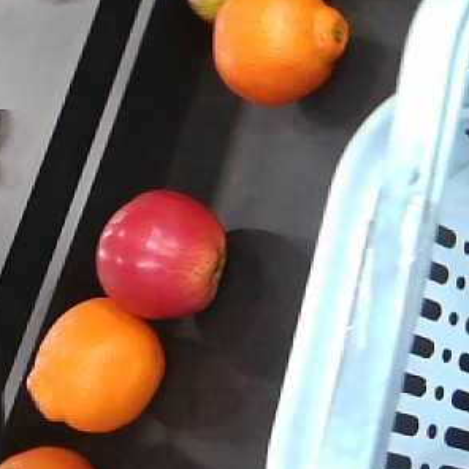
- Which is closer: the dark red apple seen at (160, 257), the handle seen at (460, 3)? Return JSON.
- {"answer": "handle"}
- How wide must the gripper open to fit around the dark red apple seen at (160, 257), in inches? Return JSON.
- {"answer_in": 3.6}
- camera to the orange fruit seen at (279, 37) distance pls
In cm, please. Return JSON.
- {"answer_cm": 52.7}
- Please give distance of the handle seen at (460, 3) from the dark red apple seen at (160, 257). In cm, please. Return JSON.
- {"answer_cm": 38.9}
